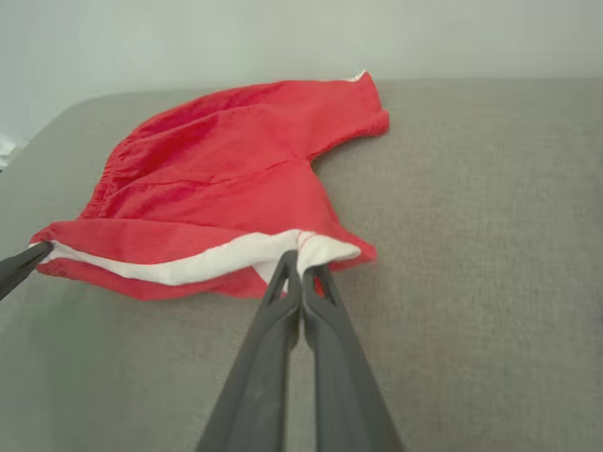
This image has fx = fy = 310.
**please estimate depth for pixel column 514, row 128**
about 27.6 cm

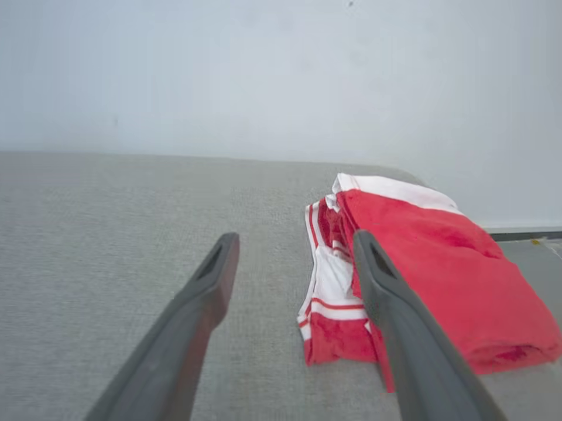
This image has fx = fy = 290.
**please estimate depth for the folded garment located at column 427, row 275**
about 19.0 cm

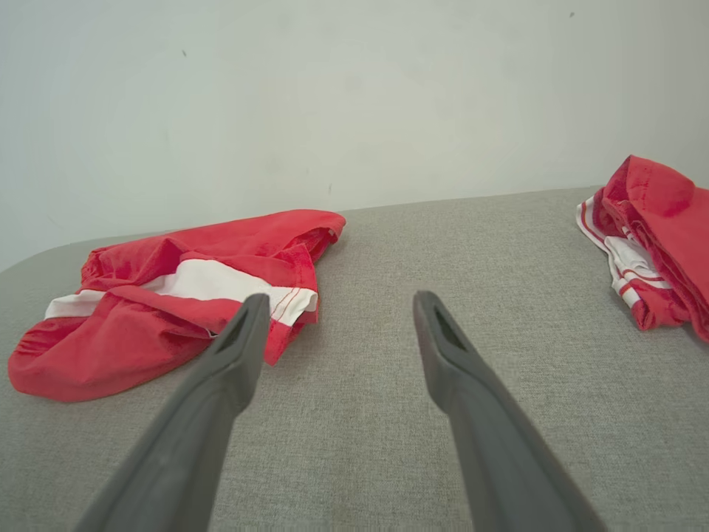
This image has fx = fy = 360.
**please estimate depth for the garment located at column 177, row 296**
about 24.5 cm

